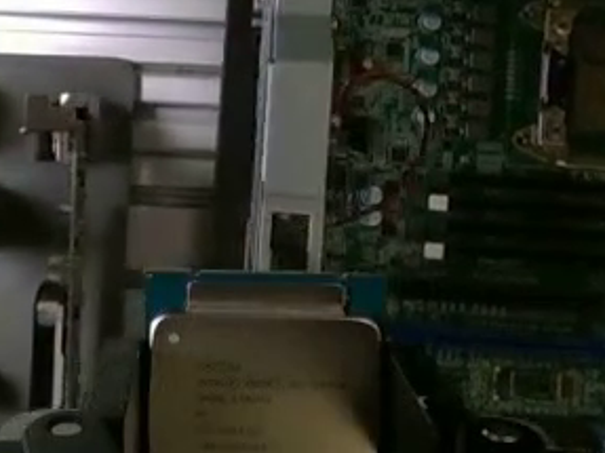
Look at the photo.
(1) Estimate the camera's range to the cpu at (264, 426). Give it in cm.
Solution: 13.9
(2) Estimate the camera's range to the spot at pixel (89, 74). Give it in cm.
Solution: 37.4
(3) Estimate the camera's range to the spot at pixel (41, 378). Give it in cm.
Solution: 30.8
